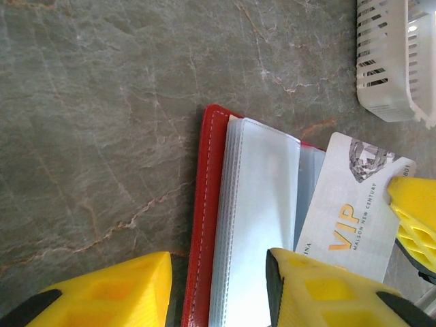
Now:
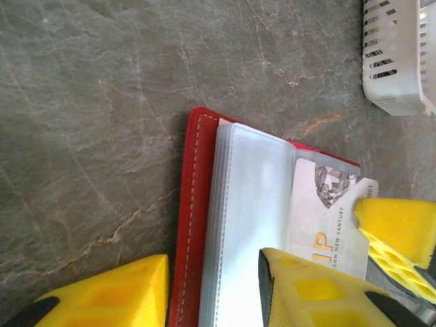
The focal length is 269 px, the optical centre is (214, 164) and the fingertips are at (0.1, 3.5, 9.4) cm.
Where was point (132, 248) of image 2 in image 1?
[146, 234]
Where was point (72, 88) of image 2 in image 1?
[99, 94]
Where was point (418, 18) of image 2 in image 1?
[407, 30]
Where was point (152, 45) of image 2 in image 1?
[165, 57]
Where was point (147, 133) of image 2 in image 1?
[160, 134]
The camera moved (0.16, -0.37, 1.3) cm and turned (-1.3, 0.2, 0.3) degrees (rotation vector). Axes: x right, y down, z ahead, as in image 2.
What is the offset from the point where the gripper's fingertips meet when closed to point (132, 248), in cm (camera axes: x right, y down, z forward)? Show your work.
In image 1: (146, 234)
Lens distortion: small
Without the rotation = (146, 234) rotated by (1.3, -0.2, -0.3) degrees = (146, 228)
Shift in y = 228 - 248 = -20 px
Pixels from centre = 228 - 164 = 64 px
Depth = (focal length · move down - pixels from centre · move ahead) / shift = (269 · (-0.37) - 64 · 1.3) / (-20) = (-99.53 - 83.2) / (-20) = -182.73 / (-20) = 9.1 cm
Right of the camera = (x - centre x) · depth / focal length = (132 - 214) · 9.1 / 269 = -2.8 cm
Down from the camera = (y - centre y) · depth / focal length = (248 - 164) · 9.1 / 269 = 2.8 cm
From the fingertips = (right, down, depth) - fingertips = (-2.8, 2.8, 9.1) - (0.1, 3.5, 9.4) = (-2.9, -0.7, -0.3) cm
Between the fingers? maybe
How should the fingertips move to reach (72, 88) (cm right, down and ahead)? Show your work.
In image 1: (99, 94)
Lens distortion: small
Without the rotation = (99, 94) rotated by (1.3, -0.2, -0.3) degrees = (97, 88)
Shift in x = 97 - 72 = 25 px
Pixels from centre = 97 - 214 = -117 px
Depth = (focal length · move right - pixels from centre · move ahead) / shift = (269 · 0.16 - (-117) · 1.3) / 25 = (43.04 - (-152.1)) / 25 = 195.14 / 25 = 7.8 cm
Right of the camera = (x - centre x) · depth / focal length = (72 - 214) · 7.8 / 269 = -4.1 cm
Down from the camera = (y - centre y) · depth / focal length = (88 - 164) · 7.8 / 269 = -2.2 cm
From the fingertips = (right, down, depth) - fingertips = (-4.1, -2.2, 7.8) - (0.1, 3.5, 9.4) = (-4.2, -5.7, -1.6) cm
Between the fingers? no
